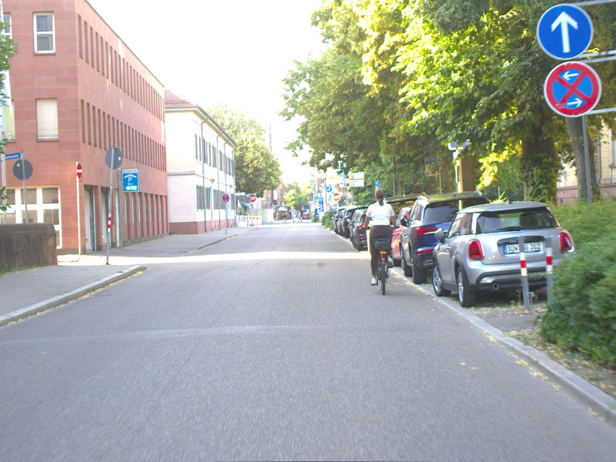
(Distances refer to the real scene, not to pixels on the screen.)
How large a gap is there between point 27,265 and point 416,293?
12.7 meters

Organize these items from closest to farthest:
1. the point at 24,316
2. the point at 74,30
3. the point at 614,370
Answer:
the point at 614,370 < the point at 24,316 < the point at 74,30

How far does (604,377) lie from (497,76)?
1922cm

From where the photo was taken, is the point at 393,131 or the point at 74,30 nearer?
the point at 74,30

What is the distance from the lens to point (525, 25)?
34.9 metres

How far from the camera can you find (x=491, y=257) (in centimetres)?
1827

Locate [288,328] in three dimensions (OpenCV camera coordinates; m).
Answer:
(-0.24, 1.20, 16.31)

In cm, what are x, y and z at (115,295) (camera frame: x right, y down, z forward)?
(-379, 126, 2607)

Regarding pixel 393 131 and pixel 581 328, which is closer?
pixel 581 328

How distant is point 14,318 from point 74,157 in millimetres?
27415

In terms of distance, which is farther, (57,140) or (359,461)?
(57,140)

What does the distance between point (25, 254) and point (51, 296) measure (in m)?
8.42

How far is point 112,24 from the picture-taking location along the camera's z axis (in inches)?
2080

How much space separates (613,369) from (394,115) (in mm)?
40606

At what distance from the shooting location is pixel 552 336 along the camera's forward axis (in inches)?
520

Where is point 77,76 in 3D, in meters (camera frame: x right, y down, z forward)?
(-8.09, -5.37, 46.21)

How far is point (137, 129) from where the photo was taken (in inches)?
2391

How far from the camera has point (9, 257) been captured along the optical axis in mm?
30233

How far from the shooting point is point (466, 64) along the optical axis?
34977 mm

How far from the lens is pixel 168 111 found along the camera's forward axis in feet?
250

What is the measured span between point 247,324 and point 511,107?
758 inches

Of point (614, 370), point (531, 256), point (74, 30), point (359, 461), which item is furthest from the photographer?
point (74, 30)

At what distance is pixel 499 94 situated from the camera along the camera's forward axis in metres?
33.9
